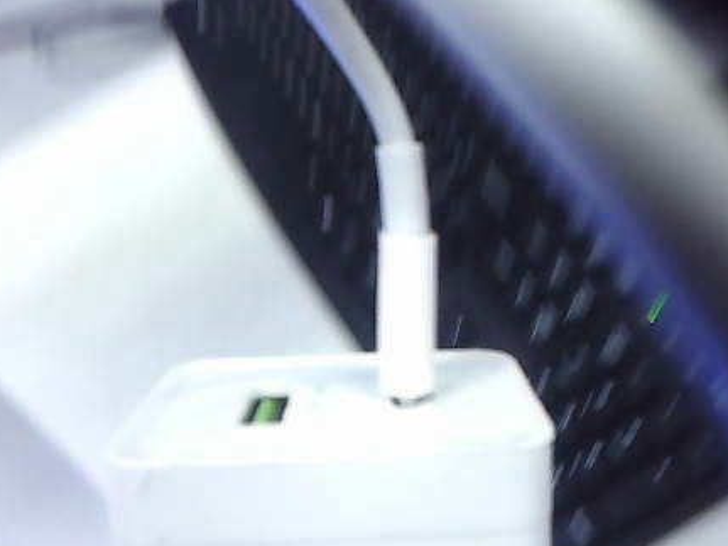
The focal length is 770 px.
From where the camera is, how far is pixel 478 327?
1.191ft

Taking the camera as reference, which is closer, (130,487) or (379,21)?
(130,487)

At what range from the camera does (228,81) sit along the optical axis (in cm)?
47.5

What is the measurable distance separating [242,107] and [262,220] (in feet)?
0.243

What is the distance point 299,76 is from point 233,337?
16.2cm

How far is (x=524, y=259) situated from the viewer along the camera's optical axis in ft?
1.215

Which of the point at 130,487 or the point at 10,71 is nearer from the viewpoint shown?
the point at 130,487

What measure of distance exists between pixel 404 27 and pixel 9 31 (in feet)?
1.165

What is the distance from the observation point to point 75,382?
0.402 metres

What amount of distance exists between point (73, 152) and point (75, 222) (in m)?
0.054

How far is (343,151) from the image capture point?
42.9 centimetres

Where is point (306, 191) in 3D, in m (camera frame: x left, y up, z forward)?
(0.031, 0.045, 0.426)

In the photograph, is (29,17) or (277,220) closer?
(277,220)

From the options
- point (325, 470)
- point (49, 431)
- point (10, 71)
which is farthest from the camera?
point (10, 71)

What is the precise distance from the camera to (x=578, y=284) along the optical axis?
14.05 inches

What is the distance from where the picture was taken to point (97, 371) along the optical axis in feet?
1.326

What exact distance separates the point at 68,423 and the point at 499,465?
358mm

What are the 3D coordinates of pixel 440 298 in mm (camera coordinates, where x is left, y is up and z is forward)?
(-37, -12, 374)

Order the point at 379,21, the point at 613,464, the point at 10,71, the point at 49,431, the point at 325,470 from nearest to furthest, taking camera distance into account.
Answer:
the point at 325,470, the point at 613,464, the point at 49,431, the point at 379,21, the point at 10,71

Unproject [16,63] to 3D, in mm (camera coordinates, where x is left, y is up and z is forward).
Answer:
(266, 161, 618)

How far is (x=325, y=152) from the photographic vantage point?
1.420 feet

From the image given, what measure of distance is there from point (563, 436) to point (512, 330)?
0.055m

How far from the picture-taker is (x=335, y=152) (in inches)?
16.97
